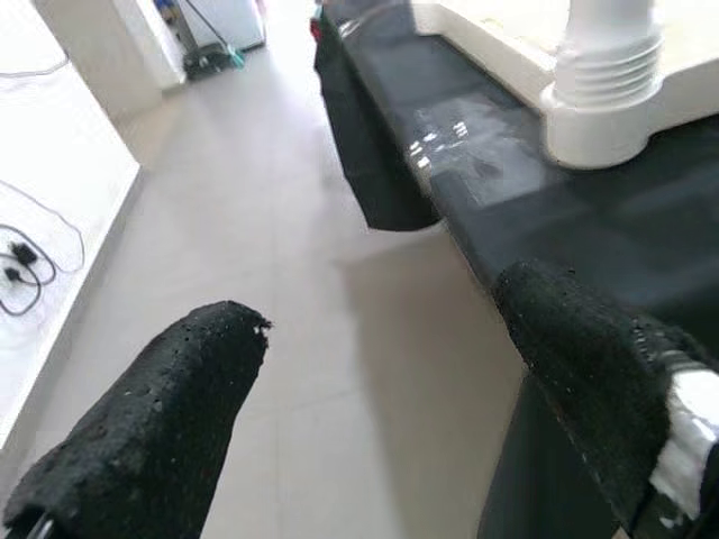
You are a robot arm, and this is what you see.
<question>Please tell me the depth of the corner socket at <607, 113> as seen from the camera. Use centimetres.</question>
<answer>Around 22.2 centimetres.</answer>
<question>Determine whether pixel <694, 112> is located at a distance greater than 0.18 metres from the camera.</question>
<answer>Yes.</answer>
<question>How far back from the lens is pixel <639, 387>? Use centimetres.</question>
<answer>Around 6.1 centimetres.</answer>
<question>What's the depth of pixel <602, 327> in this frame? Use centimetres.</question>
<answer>Around 6.9 centimetres.</answer>
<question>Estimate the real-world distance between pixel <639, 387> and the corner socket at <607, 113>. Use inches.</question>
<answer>Around 8.0 inches.</answer>
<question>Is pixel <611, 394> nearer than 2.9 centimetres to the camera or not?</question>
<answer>No.</answer>
